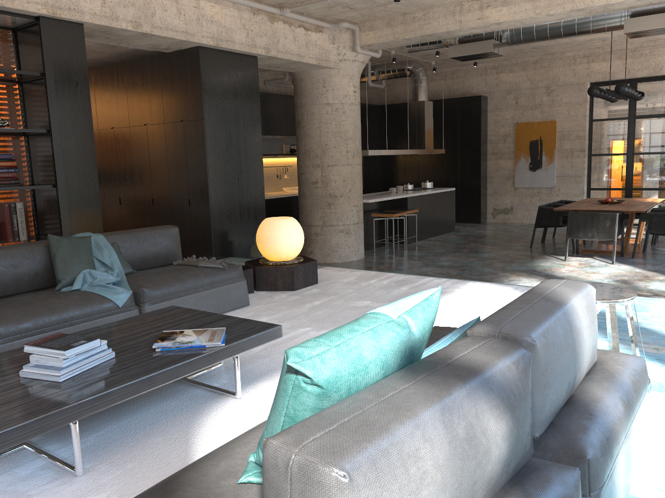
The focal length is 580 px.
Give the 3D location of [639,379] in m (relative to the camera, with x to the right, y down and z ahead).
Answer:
(1.15, 0.49, 2.16)

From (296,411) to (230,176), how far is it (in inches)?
248

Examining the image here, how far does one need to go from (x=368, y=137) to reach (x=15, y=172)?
10284 mm

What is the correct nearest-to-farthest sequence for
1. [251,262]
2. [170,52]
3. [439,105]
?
1. [251,262]
2. [170,52]
3. [439,105]

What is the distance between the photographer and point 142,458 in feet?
7.66

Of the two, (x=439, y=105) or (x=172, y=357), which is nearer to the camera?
(x=172, y=357)

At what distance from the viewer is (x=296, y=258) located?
5.59m

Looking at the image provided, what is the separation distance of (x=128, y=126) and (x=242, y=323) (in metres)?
5.54

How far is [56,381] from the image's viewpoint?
2374mm

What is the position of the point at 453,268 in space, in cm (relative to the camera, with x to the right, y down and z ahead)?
(178, 29, 851)

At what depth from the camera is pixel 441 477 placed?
1.14 metres

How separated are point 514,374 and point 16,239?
5252 millimetres

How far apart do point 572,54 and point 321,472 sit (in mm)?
13550

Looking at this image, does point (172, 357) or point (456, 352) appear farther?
point (172, 357)

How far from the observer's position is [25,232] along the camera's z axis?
5.50 m

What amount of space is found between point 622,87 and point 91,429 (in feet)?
28.7

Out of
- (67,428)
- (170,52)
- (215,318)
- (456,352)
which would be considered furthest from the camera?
(170,52)

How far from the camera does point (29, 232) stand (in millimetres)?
5880

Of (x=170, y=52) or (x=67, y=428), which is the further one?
(x=170, y=52)

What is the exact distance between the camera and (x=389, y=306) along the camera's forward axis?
150 centimetres

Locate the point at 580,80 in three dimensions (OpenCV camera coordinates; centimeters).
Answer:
(539, -367, 1255)

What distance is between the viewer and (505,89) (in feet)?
44.4

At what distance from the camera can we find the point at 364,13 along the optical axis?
8.11m
